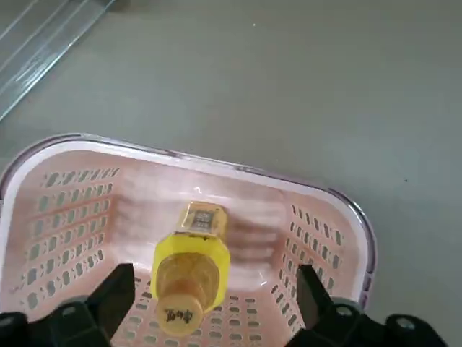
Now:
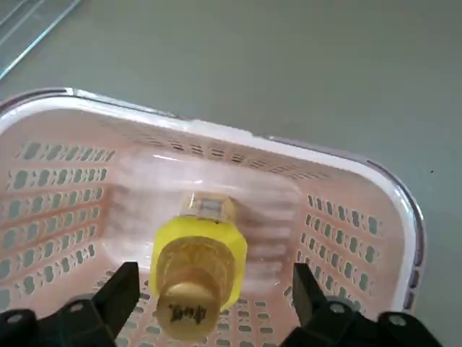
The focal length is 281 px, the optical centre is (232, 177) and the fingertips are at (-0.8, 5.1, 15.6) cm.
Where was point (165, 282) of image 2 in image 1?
[162, 289]
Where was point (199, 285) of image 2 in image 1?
[188, 293]
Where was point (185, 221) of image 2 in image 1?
[178, 238]
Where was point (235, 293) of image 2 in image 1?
[220, 297]
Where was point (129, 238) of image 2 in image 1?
[133, 243]
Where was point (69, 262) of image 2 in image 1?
[82, 266]
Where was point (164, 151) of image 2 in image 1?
[162, 167]
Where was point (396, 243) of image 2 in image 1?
[353, 255]
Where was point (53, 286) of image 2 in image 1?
[69, 288]
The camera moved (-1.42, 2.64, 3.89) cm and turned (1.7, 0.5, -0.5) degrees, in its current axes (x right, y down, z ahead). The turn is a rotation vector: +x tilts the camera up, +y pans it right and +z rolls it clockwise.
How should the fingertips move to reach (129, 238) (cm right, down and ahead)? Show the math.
Same point in image 1: (133, 243)
Lens distortion: small
Without the rotation = (133, 243) rotated by (-1.7, -0.5, 0.5) degrees = (129, 251)
Disparity in y = 251 - 238 = 13 px
Pixels from centre = 251 - 177 = 74 px
Depth = (focal length * move down - pixels from centre * move ahead) / disparity = (281 * 2.64 - 74 * 3.89) / 13 = (741.84 - 287.86) / 13 = 453.98 / 13 = 34.9 cm
Right of the camera = (x - centre x) * depth / focal length = (129 - 232) * 34.9 / 281 = -12.8 cm
Down from the camera = (y - centre y) * depth / focal length = (238 - 177) * 34.9 / 281 = 7.6 cm
From the fingertips = (right, down, depth) - fingertips = (-12.8, 7.6, 34.9) - (-0.8, 5.1, 15.6) = (-12.0, 2.5, 19.3) cm
If I closed now, would that point be between the fingertips? no
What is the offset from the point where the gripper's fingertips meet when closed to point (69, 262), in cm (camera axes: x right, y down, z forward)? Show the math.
Same point in image 1: (82, 266)
Lens distortion: small, but there's too little parallax to triangulate reliably
Depth by eye ~ 27.8 cm
Right of the camera ~ -16.3 cm
Down from the camera ~ 8.5 cm
From the fingertips = (right, down, depth) - fingertips = (-16.3, 8.5, 27.8) - (-0.8, 5.1, 15.6) = (-15.5, 3.4, 12.2) cm
If I closed now, would that point be between the fingertips? no
